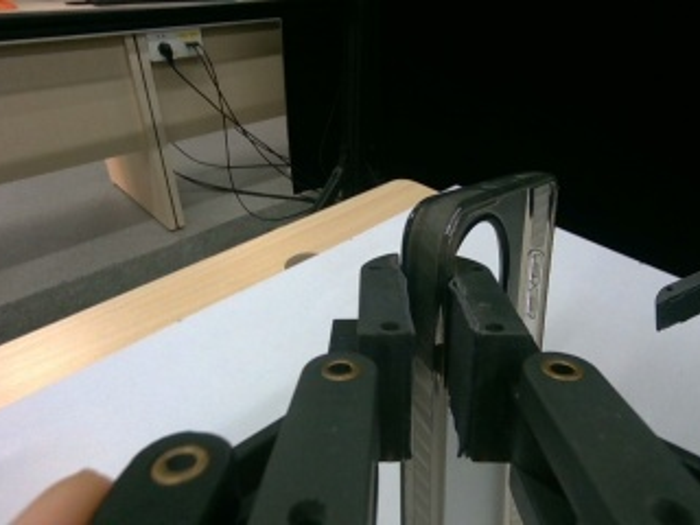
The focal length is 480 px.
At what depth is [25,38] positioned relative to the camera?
91.8 cm

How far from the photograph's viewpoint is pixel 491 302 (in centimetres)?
8.5

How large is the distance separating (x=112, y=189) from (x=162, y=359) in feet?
6.410

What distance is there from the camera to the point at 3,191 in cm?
207.2

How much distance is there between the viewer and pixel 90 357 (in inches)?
16.34

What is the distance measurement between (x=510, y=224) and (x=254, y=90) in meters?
1.761

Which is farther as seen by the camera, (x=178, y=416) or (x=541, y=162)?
(x=541, y=162)

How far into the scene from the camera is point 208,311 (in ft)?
1.414

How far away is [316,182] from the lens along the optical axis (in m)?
1.711

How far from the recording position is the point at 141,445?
1.054 ft

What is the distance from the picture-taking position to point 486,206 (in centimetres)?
11.7

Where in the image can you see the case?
[488,237]

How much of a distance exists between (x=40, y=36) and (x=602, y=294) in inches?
41.85

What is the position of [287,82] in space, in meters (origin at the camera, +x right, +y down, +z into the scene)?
(-0.186, -0.547, 1.453)

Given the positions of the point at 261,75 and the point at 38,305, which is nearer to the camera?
the point at 38,305

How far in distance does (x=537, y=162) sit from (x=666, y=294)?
0.970m

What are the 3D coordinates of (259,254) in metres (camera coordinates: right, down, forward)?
(-0.101, -0.009, 0.544)

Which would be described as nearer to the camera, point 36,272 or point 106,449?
point 106,449
